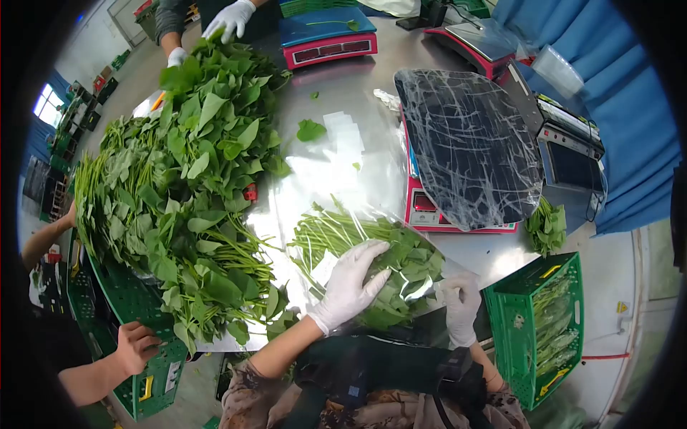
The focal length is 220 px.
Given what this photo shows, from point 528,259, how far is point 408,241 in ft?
1.30

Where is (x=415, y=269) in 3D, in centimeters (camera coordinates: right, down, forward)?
(9.6, 8.4, 32.5)

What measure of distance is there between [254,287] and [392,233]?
0.936 feet

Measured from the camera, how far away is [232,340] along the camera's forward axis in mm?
396

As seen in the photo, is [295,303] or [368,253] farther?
[295,303]

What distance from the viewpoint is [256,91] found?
1.295 ft

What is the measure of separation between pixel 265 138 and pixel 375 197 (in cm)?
28.9

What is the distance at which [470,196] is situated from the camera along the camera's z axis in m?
0.37

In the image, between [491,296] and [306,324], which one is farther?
[491,296]

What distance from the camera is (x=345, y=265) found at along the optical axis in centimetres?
33.0

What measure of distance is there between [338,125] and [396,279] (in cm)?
39.0

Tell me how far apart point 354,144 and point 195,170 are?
0.35 metres

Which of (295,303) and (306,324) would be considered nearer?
(306,324)

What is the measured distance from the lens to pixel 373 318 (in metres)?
0.33

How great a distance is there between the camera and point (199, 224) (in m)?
0.34

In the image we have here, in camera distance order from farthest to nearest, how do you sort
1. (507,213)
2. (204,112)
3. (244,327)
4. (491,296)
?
1. (491,296)
2. (244,327)
3. (507,213)
4. (204,112)

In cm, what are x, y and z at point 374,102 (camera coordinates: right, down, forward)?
(5.5, -30.8, 53.8)

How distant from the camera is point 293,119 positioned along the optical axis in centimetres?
52.4

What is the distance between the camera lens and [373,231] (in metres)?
0.41

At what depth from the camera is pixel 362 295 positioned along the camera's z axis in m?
0.30

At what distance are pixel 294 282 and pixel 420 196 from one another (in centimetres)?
31.6

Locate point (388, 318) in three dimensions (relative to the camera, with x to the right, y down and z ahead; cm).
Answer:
(5.5, 16.2, 31.9)

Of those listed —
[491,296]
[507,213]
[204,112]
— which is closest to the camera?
[204,112]
